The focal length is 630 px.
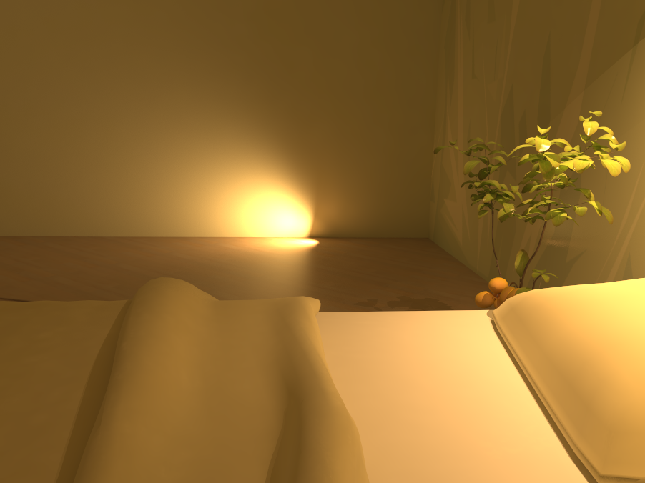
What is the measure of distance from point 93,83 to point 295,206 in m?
1.57

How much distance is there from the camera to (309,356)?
1178 millimetres

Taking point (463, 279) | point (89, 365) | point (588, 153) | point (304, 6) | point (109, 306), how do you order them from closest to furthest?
point (89, 365)
point (109, 306)
point (588, 153)
point (463, 279)
point (304, 6)

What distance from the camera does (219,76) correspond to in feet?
14.0

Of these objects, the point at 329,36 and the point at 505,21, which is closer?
the point at 505,21

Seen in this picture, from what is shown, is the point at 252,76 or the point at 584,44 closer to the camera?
the point at 584,44

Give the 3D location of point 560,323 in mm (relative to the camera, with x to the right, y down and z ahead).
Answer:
(502, 173, 1336)

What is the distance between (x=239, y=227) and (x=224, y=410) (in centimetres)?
346

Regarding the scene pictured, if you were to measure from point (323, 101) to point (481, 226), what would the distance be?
1479mm

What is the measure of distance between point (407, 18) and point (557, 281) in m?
2.37

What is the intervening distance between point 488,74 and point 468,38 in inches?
17.0

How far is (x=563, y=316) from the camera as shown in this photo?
1.35m

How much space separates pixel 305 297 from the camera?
1.63 m

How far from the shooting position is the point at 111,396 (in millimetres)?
982

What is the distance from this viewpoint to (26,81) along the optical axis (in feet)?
13.6

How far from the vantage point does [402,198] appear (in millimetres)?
4594

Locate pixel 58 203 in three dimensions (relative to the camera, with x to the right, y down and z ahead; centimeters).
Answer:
(-179, -26, 432)

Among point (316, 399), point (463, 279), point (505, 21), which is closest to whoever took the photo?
point (316, 399)

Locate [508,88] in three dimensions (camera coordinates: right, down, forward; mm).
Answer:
(959, -786, 3238)

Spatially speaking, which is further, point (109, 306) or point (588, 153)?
point (588, 153)

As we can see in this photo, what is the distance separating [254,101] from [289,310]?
9.98ft

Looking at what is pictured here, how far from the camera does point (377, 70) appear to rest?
14.4 ft

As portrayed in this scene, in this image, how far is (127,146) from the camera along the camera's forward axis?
4.29m
